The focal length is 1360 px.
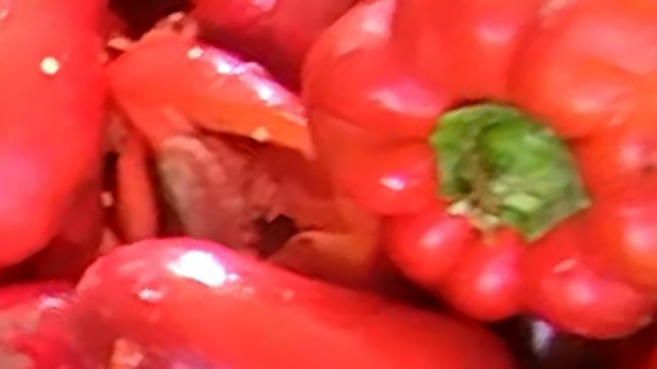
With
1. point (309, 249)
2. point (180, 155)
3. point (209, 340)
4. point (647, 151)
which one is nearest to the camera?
point (647, 151)

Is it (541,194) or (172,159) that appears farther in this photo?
(172,159)

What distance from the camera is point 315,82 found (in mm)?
318

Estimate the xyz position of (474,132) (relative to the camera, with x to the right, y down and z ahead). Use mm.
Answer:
(33, -12, 301)

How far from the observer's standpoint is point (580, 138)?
0.281 m

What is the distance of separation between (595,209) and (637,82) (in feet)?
0.101

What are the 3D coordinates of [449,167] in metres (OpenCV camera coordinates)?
(0.028, -0.004, 0.314)

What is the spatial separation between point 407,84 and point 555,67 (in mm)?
40

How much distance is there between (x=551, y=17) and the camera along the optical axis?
274 mm

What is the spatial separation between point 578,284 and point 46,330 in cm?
13.6

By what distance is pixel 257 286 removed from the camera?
0.306 m

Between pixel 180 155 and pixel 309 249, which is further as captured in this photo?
pixel 180 155

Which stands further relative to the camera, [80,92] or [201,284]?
[80,92]

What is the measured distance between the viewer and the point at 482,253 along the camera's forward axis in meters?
0.313

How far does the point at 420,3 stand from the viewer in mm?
299

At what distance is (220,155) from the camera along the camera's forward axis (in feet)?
1.288

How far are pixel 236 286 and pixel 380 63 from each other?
6.0cm

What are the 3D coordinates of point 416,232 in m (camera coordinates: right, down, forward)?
(0.021, 0.011, 0.317)

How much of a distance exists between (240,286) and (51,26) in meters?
0.109

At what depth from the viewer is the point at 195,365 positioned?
0.300 m

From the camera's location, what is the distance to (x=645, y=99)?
275 mm

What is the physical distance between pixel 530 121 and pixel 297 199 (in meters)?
0.113

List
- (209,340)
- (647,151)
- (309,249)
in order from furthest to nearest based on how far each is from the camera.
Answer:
(309,249) > (209,340) > (647,151)
